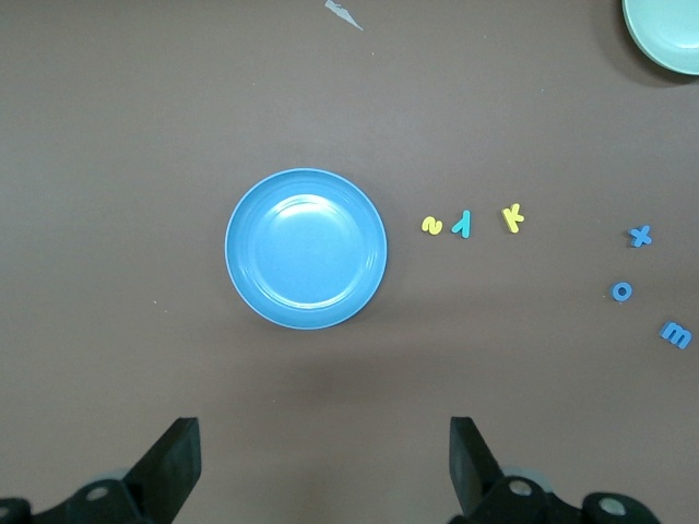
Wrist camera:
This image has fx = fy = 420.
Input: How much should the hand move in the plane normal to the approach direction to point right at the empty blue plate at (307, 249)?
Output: Left 4.8 centimeters, then up 5.1 centimeters.
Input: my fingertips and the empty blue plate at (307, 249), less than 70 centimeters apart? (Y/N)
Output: Y.
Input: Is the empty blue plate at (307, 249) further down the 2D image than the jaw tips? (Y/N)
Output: N.
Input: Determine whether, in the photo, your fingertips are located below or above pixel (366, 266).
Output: Below.
